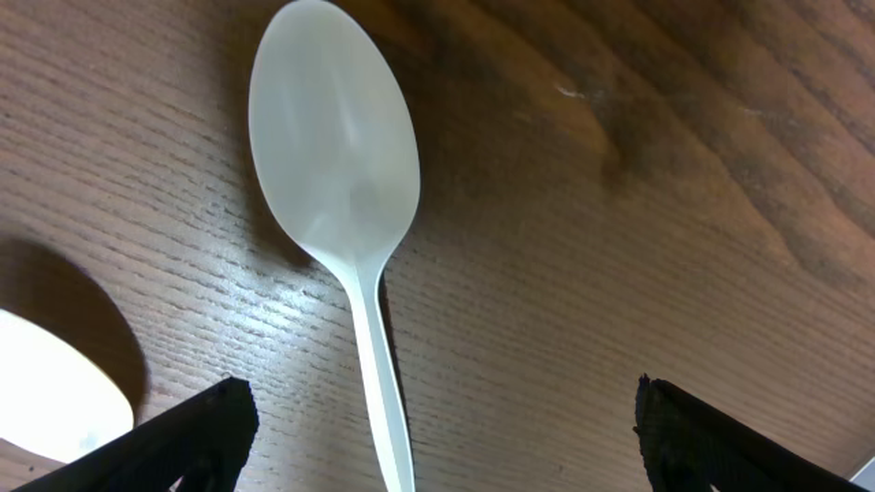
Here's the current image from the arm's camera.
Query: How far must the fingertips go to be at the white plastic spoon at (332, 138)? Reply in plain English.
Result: The Euclidean distance from the gripper fingertips to the white plastic spoon at (332, 138) is 6 cm.
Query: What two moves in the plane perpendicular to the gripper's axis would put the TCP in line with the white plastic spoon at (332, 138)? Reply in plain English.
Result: Aligning the claw with the white plastic spoon at (332, 138) in the gripper's own frame takes 2 cm to the left and 5 cm up.
